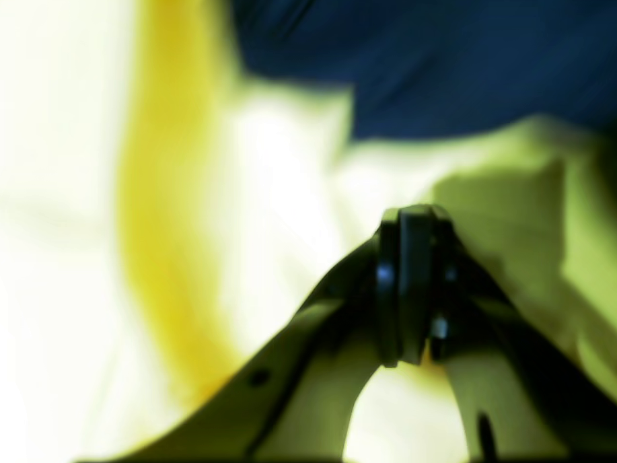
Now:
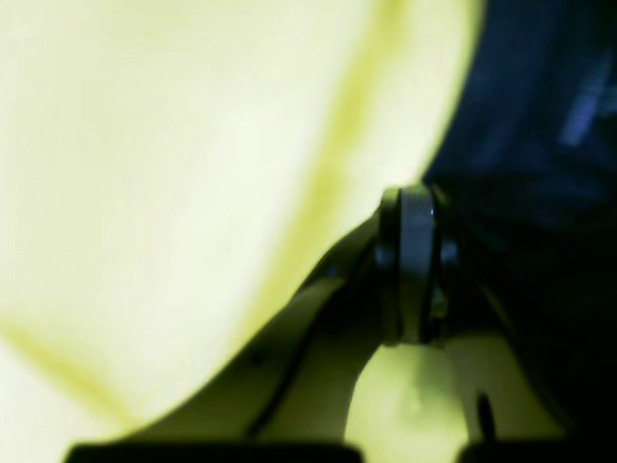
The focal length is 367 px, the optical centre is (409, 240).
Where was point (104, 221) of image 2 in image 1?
[50, 39]
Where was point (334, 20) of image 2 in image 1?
out of view
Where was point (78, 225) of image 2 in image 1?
[32, 51]
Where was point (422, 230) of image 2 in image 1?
moved
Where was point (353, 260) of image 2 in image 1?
on the gripper
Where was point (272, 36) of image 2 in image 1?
out of view
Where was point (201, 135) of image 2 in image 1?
out of view
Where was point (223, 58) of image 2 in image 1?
out of view
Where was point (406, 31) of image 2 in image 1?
out of view
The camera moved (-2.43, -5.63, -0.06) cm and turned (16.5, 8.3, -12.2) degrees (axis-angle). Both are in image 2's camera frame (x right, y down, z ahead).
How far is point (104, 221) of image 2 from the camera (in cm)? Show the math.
Match in image 1: (50, 39)
Lens distortion: too large to triangulate
Estimated depth ≈ 13.0 cm
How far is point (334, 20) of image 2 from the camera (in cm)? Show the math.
Match in image 1: out of view, so can't triangulate
Estimated depth ≈ 13.4 cm
